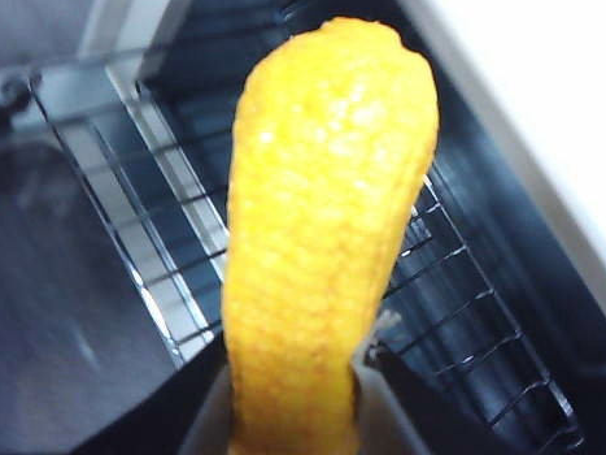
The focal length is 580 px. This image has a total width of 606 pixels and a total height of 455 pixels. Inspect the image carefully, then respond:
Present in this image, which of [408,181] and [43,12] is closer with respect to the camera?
[408,181]

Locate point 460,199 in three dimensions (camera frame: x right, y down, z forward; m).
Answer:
(0.103, -0.018, 0.387)

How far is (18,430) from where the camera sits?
0.23 meters

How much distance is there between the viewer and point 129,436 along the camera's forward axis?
0.08 m

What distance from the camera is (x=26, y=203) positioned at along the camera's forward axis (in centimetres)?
26.8

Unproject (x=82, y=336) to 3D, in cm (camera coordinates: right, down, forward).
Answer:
(-9.7, 4.8, 25.7)

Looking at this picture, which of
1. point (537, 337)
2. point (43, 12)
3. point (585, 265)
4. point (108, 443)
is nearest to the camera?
point (108, 443)

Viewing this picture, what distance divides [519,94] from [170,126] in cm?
18.2

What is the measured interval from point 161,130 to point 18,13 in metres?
0.11

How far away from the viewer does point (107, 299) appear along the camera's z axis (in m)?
0.27

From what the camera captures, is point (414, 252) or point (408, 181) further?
point (414, 252)

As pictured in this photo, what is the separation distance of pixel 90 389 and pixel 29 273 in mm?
57

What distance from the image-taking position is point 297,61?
101mm

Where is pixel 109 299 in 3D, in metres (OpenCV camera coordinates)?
(-0.090, 0.033, 0.270)

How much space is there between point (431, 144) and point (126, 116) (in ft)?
0.72

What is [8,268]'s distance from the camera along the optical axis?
0.829 ft

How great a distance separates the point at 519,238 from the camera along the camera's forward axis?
37.5 centimetres

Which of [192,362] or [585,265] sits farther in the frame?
[585,265]

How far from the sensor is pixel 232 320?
0.11 metres

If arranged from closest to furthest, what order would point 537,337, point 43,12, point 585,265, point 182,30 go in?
point 585,265 < point 182,30 < point 43,12 < point 537,337

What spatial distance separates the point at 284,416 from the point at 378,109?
6.0cm

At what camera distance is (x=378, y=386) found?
10.4 centimetres
